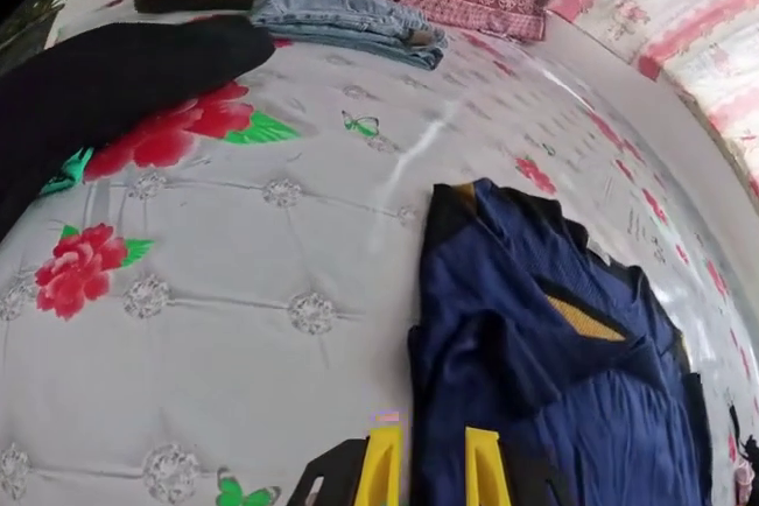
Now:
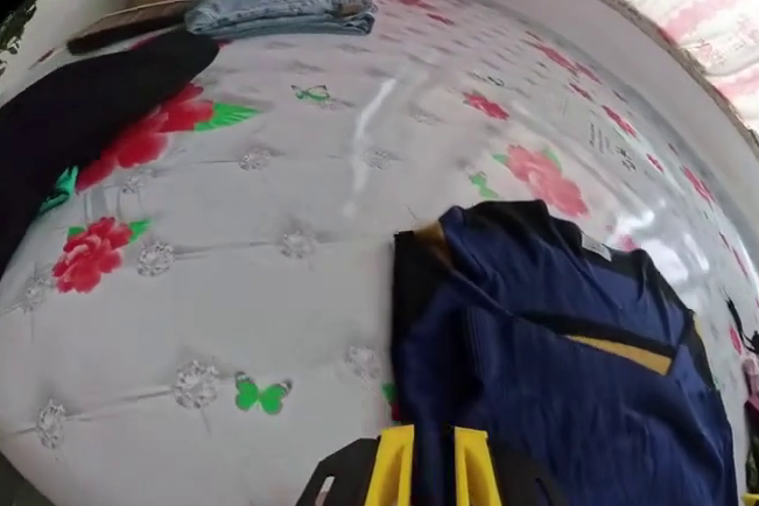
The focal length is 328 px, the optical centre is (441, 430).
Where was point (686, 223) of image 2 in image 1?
[701, 316]
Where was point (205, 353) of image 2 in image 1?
[186, 436]
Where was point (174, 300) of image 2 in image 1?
[159, 357]
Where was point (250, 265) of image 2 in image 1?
[251, 331]
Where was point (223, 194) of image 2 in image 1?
[237, 230]
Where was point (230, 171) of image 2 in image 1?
[250, 203]
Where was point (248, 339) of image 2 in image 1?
[237, 428]
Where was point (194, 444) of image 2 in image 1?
out of view
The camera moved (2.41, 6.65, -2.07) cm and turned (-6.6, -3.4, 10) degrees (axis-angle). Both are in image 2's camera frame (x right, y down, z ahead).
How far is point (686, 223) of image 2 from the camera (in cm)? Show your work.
Same point in image 1: (701, 316)
Lens distortion: too large to triangulate
Depth ≈ 69.1 cm
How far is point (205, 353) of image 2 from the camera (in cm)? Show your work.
Same point in image 1: (186, 436)
Lens distortion: too large to triangulate
Depth ≈ 20.0 cm
